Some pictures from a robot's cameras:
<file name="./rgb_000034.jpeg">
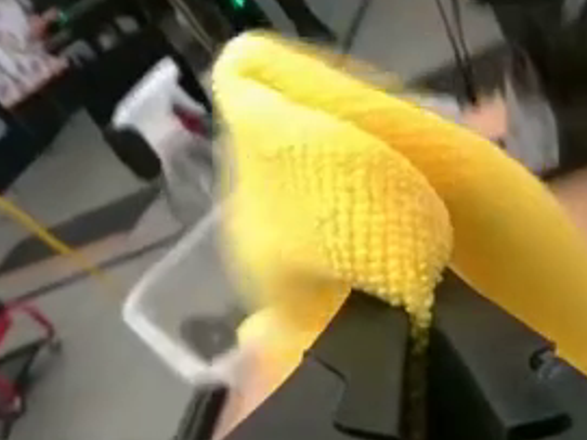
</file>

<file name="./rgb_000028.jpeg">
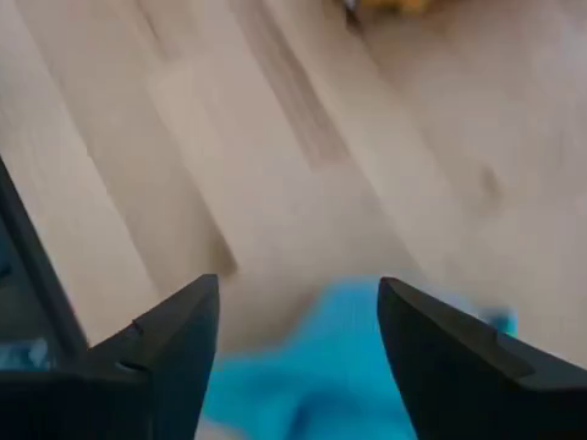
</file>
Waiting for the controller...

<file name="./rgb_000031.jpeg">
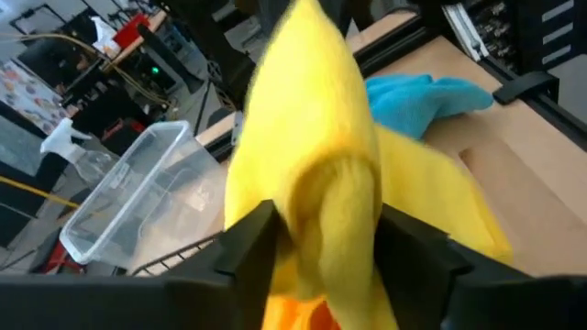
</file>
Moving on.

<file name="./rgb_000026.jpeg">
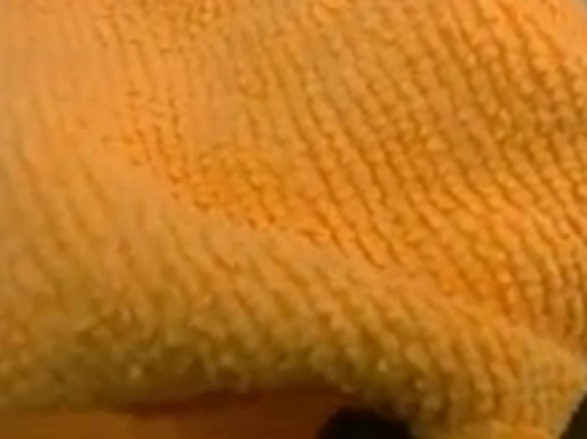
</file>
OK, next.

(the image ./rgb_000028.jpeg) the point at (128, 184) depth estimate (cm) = 22.2
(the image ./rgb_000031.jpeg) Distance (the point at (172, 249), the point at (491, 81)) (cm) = 54.1
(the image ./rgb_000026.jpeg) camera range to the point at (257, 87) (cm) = 8.0
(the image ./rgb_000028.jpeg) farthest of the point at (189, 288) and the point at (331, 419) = point at (331, 419)
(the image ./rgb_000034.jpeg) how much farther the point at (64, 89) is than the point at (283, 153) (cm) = 428.4
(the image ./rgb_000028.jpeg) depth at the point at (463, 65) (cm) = 26.8
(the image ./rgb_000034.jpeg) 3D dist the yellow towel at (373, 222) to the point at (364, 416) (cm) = 3.4
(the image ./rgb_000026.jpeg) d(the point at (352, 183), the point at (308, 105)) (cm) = 0.9
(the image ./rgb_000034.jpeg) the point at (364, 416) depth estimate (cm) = 6.1
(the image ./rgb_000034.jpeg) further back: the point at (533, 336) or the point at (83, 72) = point at (83, 72)
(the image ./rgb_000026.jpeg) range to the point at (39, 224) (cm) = 7.5
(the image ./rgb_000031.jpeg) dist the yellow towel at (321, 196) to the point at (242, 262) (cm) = 3.2
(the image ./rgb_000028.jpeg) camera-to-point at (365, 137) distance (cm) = 24.9
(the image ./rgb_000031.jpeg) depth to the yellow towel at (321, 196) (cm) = 8.7
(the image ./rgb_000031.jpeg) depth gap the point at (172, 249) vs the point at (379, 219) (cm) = 40.6
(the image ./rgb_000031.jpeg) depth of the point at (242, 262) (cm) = 6.5
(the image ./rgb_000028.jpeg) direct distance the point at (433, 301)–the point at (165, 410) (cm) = 6.1
